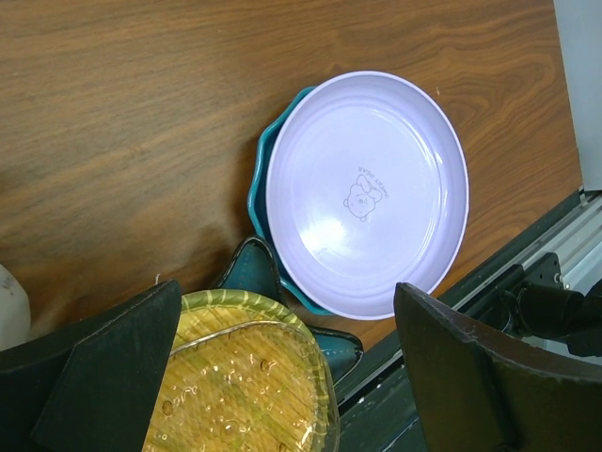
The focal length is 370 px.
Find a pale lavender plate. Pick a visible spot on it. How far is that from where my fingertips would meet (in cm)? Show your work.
Where the fingertips would meet: pixel (286, 290), depth: about 14.8 cm
Pale lavender plate: pixel (367, 185), depth: about 31.8 cm
Forward = object depth - fingertip depth = 31.8 - 14.8 = 17.0 cm
Right of the fingertips: about 6.0 cm
Down from the fingertips: about -6.2 cm
Distance = sqrt(forward^2 + right^2 + down^2) = sqrt(17.0^2 + 6.0^2 + (-6.2)^2) = 19.1 cm
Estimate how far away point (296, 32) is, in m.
0.300
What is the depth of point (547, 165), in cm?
50.9
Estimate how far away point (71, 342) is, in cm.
8.3
